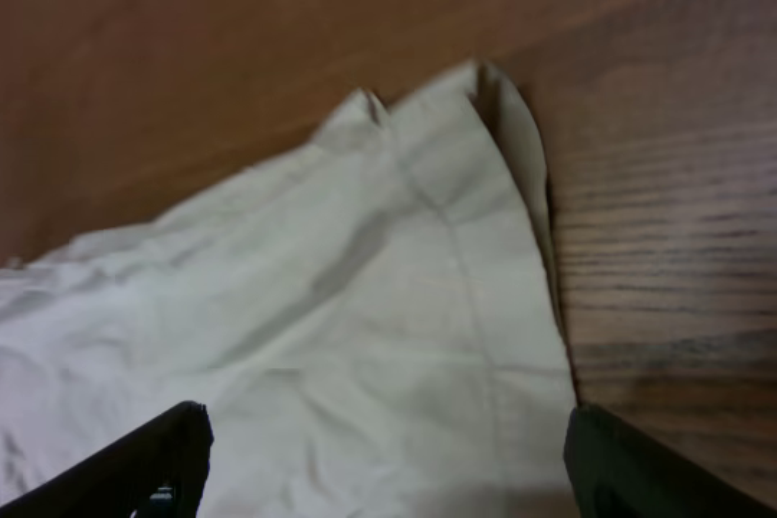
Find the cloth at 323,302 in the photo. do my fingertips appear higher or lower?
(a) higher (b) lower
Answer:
b
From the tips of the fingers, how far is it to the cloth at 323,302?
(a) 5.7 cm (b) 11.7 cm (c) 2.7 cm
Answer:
b
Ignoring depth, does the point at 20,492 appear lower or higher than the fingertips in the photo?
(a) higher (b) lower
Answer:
b
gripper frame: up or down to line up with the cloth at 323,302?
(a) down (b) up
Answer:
a
